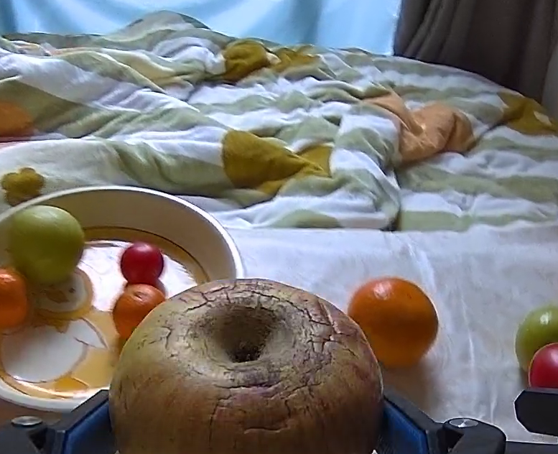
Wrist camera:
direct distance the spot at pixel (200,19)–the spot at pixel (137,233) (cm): 123.3
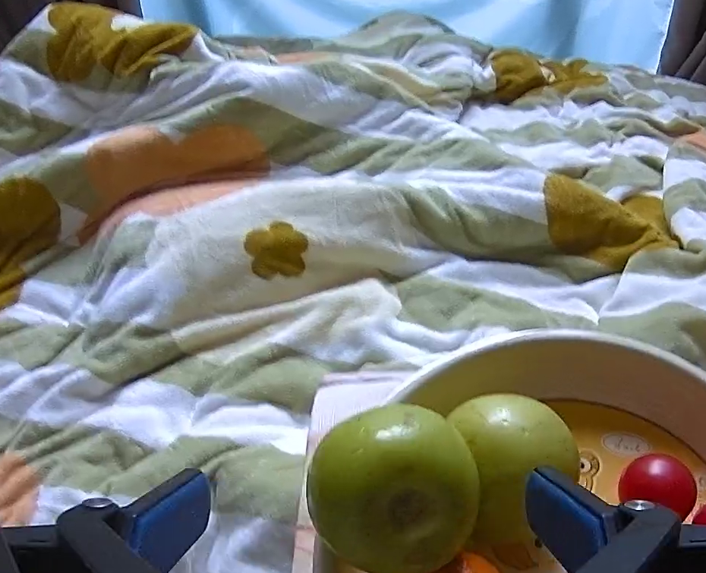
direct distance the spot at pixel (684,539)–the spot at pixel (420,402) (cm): 13.2
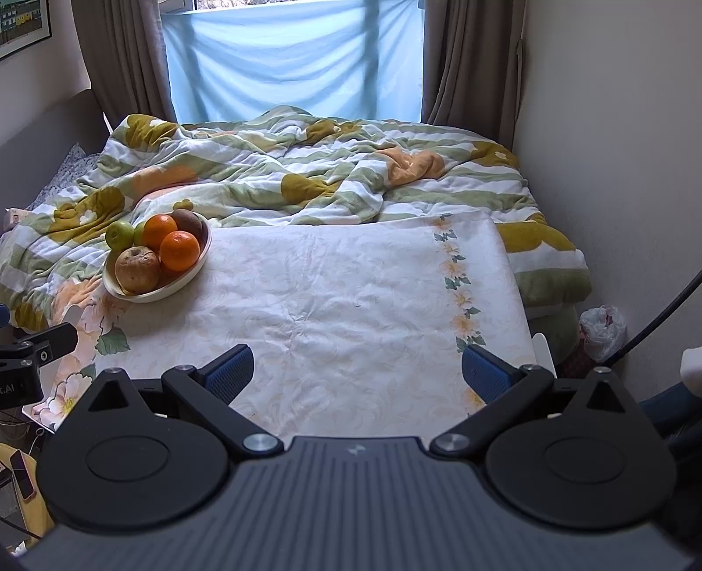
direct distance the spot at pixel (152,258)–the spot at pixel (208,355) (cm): 16.2
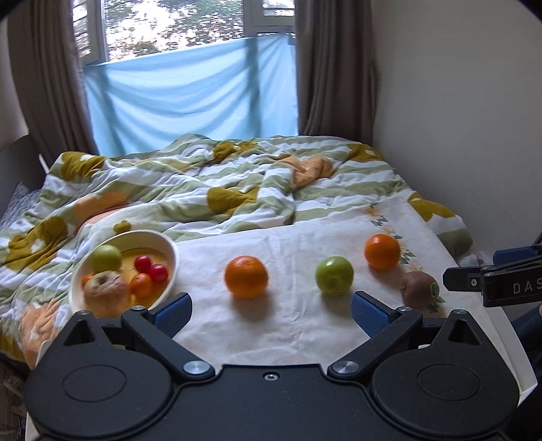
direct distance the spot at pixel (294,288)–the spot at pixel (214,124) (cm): 134.9
